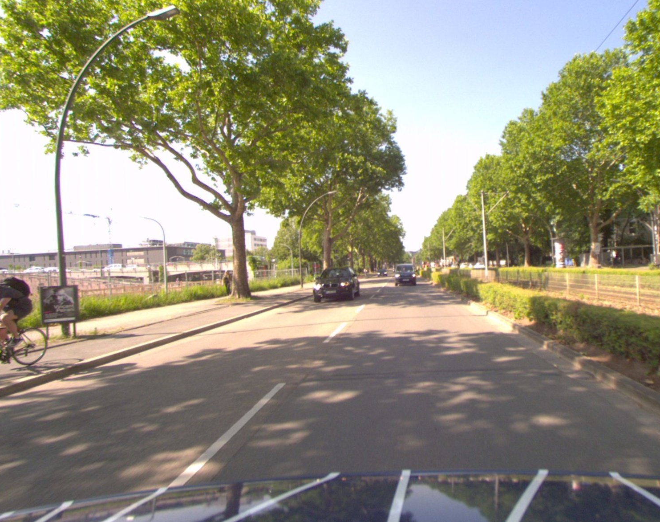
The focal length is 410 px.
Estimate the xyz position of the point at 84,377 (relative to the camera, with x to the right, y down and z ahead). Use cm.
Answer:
(-441, 218, 852)

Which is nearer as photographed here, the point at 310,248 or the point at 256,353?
the point at 256,353

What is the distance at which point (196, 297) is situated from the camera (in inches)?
987

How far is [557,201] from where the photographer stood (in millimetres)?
39857

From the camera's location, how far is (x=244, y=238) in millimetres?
23142

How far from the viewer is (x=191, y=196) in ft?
76.3

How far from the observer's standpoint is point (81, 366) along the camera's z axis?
8982mm

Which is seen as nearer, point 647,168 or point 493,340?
point 493,340

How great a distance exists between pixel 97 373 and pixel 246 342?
10.1 feet

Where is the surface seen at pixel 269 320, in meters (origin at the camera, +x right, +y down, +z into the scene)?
(-2.05, 2.18, 15.51)

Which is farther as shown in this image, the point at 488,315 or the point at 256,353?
the point at 488,315

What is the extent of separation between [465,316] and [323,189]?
33475mm

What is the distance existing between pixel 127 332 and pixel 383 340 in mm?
8158

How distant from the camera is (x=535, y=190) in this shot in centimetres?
4053

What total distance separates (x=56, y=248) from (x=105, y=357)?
3.70 metres

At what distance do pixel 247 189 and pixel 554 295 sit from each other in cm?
1775

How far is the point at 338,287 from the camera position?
2002 centimetres

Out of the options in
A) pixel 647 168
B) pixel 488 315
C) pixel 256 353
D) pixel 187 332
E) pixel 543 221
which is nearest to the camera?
pixel 256 353

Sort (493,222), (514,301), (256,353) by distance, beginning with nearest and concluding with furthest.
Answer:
(256,353), (514,301), (493,222)

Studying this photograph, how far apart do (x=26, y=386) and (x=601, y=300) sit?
15485 mm

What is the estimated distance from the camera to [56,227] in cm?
1178

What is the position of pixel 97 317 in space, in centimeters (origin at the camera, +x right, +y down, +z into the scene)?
(-862, 219, 1756)

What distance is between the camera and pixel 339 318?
1403 cm
